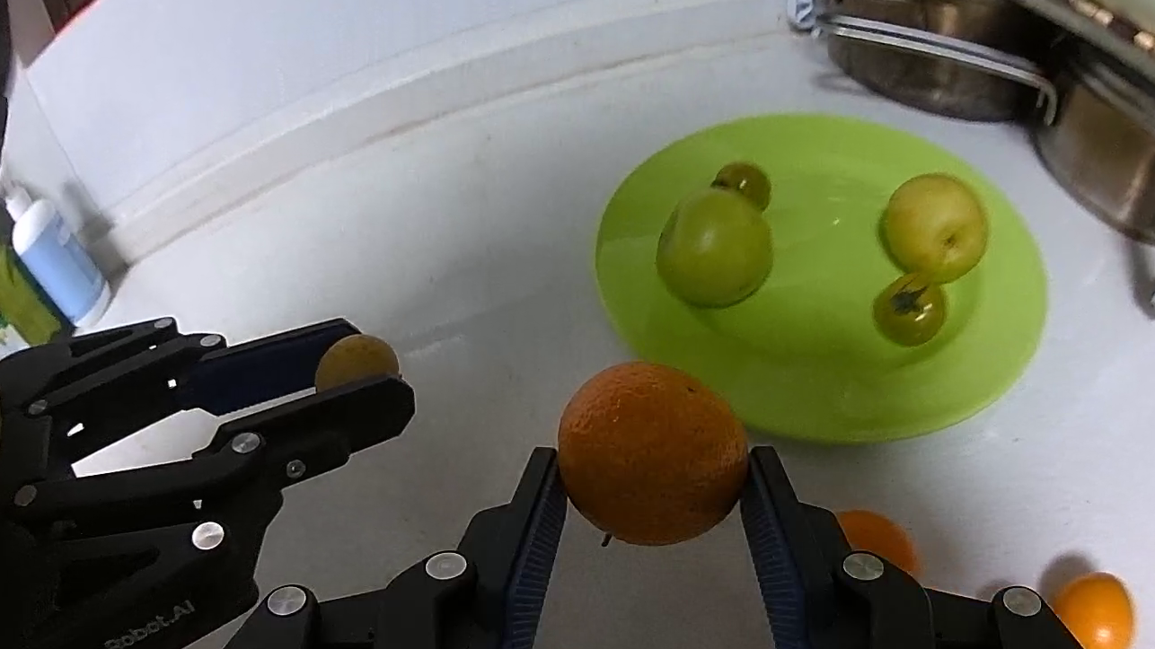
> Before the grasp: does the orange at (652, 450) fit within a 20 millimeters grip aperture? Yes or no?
no
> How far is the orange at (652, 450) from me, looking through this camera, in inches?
3.8 inches
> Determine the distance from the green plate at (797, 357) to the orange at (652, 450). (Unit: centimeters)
13.6 centimeters
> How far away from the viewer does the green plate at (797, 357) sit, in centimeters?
22.0 centimeters
